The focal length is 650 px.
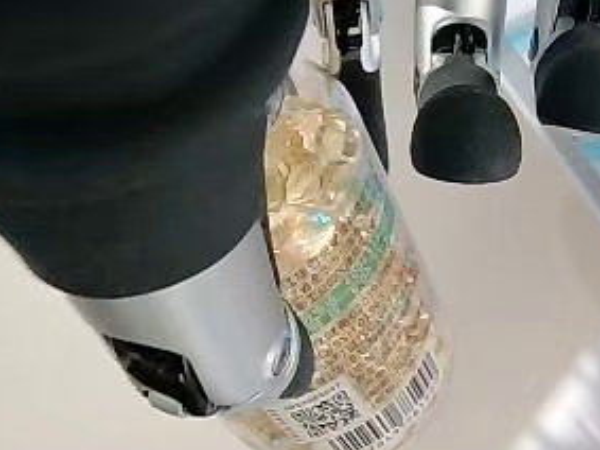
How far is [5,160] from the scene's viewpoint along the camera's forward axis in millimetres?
54

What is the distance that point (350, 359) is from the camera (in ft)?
0.371

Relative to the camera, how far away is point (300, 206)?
0.102 meters

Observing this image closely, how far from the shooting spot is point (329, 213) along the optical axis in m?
0.104

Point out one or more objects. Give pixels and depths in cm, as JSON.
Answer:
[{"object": "bottle", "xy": [344, 296], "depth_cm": 10.9}]

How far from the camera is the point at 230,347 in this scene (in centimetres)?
8.1
